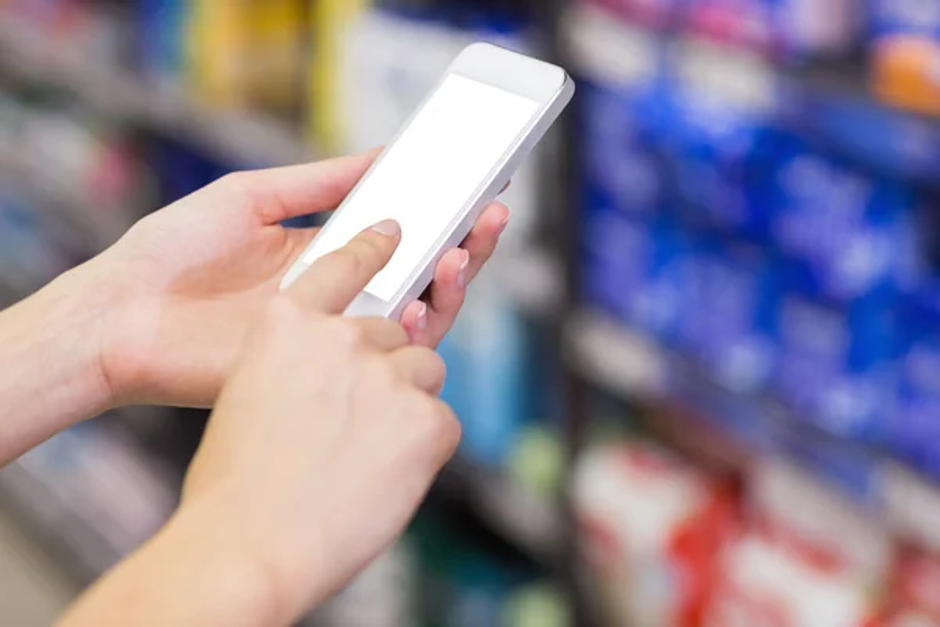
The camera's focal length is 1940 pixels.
the point at x=597, y=155–the white smartphone at x=444, y=170 distance (cm) = 32
the point at x=447, y=174 camera depth (cm) = 73
distance from camera to the white smartphone at x=444, y=170 (cm) = 74
farthest of the point at x=597, y=155 and the point at x=876, y=253 = point at x=597, y=155
depth at the point at x=82, y=333 (cm) = 74
